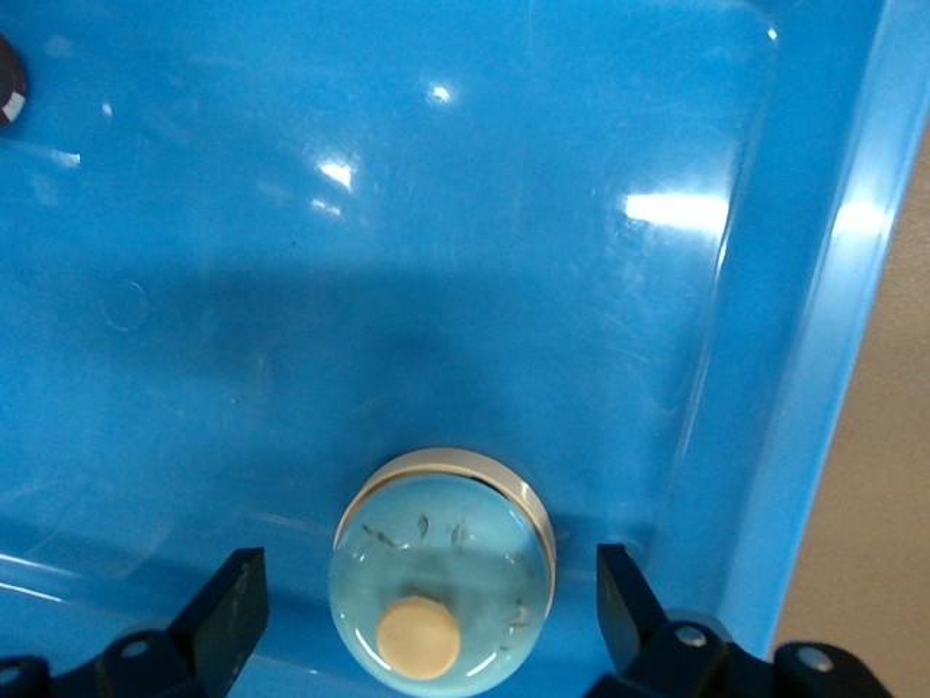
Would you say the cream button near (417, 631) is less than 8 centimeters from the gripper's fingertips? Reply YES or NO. YES
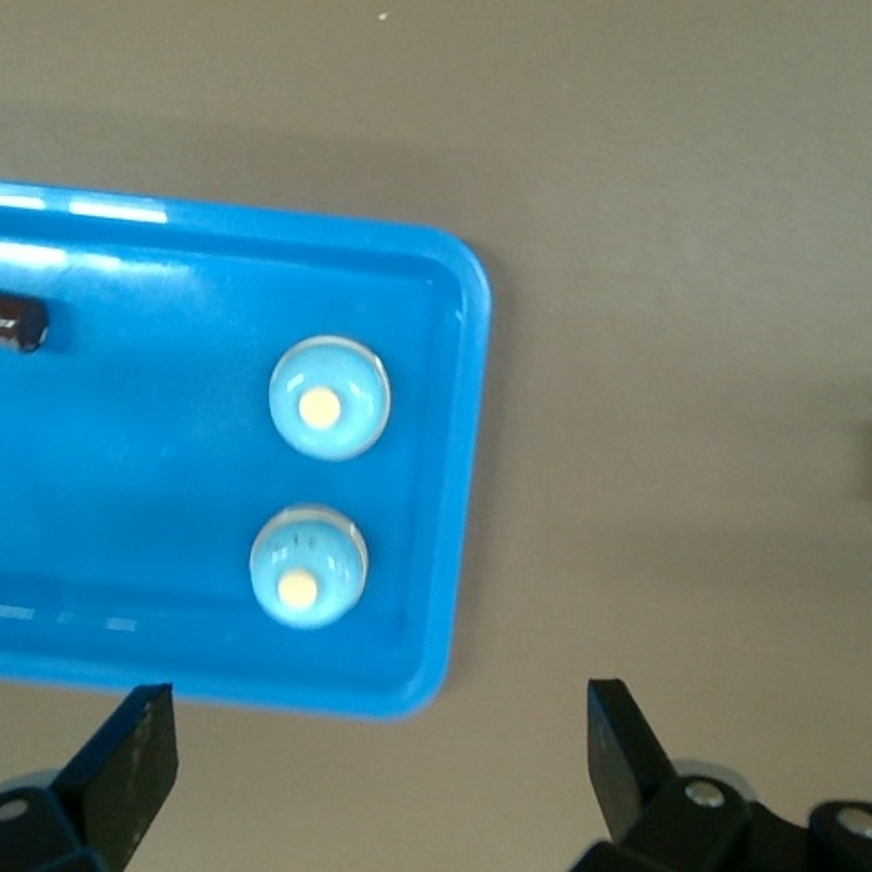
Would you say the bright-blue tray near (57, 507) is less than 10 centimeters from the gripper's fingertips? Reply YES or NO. NO
